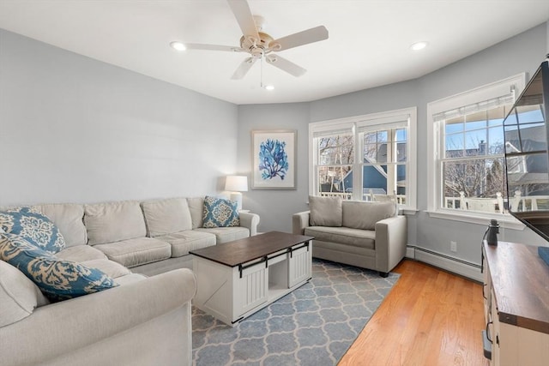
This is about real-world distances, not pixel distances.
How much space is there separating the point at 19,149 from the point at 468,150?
4.88 m

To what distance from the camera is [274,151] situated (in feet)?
15.8

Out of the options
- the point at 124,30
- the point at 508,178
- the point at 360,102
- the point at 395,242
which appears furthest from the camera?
the point at 360,102

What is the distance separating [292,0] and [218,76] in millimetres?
1809

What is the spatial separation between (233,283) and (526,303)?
1688 millimetres

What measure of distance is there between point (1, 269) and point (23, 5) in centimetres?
238

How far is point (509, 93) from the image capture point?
8.52ft

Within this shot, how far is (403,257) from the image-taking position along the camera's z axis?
3645 mm

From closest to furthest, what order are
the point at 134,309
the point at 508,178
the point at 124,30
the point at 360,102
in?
the point at 134,309
the point at 508,178
the point at 124,30
the point at 360,102

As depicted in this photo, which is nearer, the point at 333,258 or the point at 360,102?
the point at 333,258

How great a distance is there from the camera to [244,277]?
212 cm

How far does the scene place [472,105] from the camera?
2986mm

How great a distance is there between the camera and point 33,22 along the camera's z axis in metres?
2.33

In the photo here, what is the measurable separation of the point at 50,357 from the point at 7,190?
2.40 m

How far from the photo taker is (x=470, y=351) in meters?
1.76

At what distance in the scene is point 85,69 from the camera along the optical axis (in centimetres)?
298

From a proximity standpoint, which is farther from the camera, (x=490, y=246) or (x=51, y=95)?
(x=51, y=95)

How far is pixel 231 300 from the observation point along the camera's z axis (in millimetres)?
2039

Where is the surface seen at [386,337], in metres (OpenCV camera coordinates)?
(0.84, 1.16, 1.93)

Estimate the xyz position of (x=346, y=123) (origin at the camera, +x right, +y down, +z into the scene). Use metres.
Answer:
(1.20, -1.01, 4.31)

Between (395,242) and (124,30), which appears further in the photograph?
(395,242)

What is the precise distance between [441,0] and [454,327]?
8.42ft

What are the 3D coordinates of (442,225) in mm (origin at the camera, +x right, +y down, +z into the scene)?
(2167, 554, 3326)
